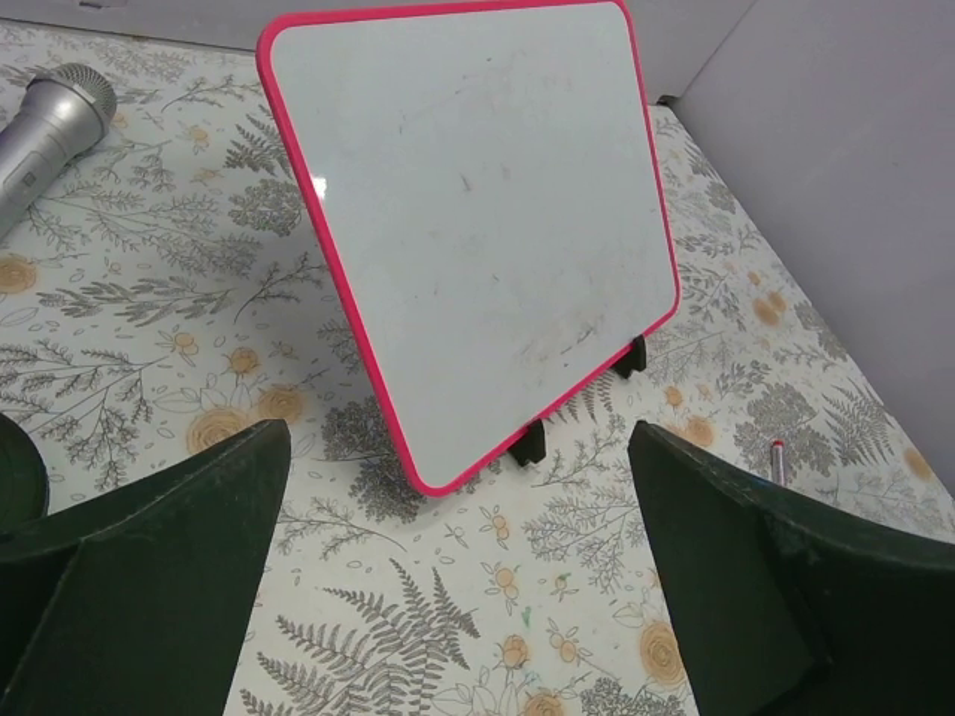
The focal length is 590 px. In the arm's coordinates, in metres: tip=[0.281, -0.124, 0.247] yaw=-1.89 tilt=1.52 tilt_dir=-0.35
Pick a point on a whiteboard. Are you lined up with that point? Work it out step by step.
Whiteboard: at (469, 142)
Spot straight below the gripper: (288, 620)
Offset right in the picture ≈ 0.038 m
Offset up in the picture ≈ 0.257 m
Picture right, in the arm's axes = (cos(yaw), sin(yaw)) = (cos(-1.89), sin(-1.89)) = (-0.314, -0.949)
Picture up, in the arm's axes = (-sin(yaw), cos(yaw)) = (0.949, -0.314)
Move = offset right * picture right + offset up * picture up = 0.038 * (-0.314, -0.949) + 0.257 * (0.949, -0.314) = (0.232, -0.117) m
Target = tip + move = (0.281, -0.124) + (0.232, -0.117) = (0.513, -0.241) m
Length of the move = sqrt(0.232^2 + (-0.117)^2) = 0.260 m
Lined up (within 0.02 m)? 0.260 >= 0.02, so no
